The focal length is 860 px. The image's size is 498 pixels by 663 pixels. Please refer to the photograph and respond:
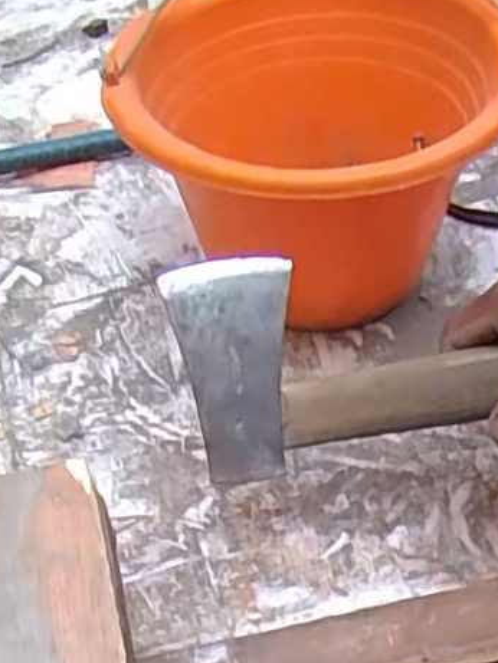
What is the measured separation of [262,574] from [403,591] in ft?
0.25

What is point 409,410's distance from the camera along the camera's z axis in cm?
42.7

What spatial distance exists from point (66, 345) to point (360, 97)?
26.8 cm

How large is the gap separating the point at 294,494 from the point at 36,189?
1.212 feet

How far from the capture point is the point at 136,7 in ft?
3.06

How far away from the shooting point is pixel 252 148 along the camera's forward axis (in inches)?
24.37

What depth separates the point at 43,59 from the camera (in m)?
0.88

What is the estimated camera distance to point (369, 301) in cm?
56.4

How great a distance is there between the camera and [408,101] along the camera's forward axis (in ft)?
1.98

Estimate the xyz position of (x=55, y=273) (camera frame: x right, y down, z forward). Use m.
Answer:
(-0.146, -0.043, 0.646)

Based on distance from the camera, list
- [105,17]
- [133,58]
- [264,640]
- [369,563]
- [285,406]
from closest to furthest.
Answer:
[264,640], [285,406], [369,563], [133,58], [105,17]

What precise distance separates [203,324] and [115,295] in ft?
0.69

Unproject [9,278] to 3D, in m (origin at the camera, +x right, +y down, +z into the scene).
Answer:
(-0.181, -0.040, 0.644)

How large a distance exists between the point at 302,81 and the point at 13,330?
0.886 ft

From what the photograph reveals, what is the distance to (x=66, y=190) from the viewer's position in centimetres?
71.6

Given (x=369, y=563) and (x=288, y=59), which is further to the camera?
(x=288, y=59)

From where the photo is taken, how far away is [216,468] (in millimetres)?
416

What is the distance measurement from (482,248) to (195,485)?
0.28 m

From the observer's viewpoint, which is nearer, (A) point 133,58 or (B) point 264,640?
(B) point 264,640

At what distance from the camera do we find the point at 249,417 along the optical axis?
42.0cm

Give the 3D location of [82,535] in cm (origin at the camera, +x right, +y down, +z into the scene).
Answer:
(-6.9, 8.5, 34.9)

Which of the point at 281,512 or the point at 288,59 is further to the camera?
the point at 288,59

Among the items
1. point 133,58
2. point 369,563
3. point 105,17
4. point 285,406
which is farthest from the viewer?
point 105,17
